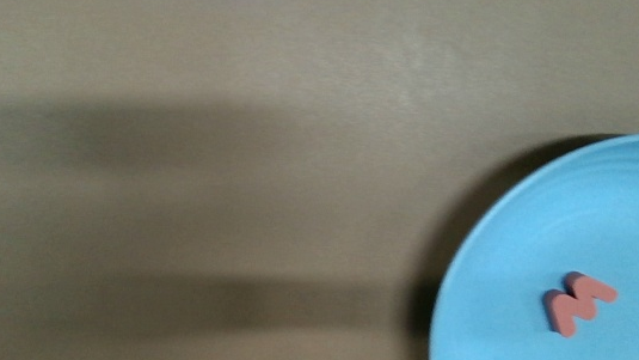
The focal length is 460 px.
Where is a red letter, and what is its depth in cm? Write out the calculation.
Location: (578, 303)
Edge pixels: (550, 321), (598, 281)
Span in pixels = √((598 - 550)² + (321 - 281)²) = 62 px
Actual span ≈ 3.1 cm
Depth = focal length · actual span / span in pixels = 460 · 3.1 / 62 = 23.0 cm
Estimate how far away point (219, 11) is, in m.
0.210
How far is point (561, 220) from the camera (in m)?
0.234
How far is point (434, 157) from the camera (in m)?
0.230
